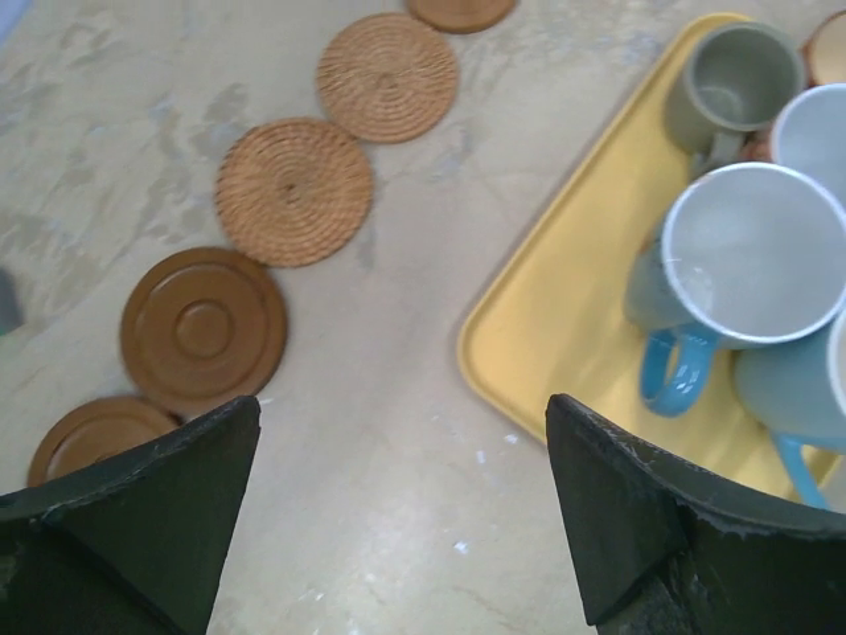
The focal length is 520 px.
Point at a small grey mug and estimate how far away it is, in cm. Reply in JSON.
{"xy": [744, 72], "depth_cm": 31.4}
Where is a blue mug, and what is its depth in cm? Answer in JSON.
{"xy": [742, 267], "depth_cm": 27.5}
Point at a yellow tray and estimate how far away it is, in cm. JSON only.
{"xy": [547, 331], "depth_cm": 32.3}
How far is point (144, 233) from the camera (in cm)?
35.3
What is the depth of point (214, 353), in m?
0.33
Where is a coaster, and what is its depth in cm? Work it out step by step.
Pixel: (389, 69)
Edges: (351, 133), (424, 24)
Apparent size = sqrt((424 - 351)**2 + (133 - 24)**2) = 131 px
True size ~ 9.5 cm
Depth = focal length * true size / apparent size = 520 * 9.5 / 131 = 37.7 cm
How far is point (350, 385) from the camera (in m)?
0.33
